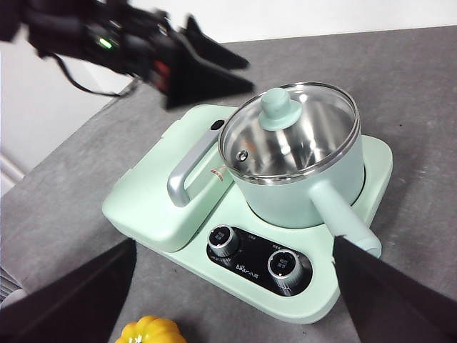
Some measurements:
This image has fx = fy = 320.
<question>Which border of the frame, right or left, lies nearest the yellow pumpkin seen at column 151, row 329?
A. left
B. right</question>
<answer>A.</answer>
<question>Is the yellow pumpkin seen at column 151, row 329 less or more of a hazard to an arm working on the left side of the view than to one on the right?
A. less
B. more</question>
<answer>B.</answer>
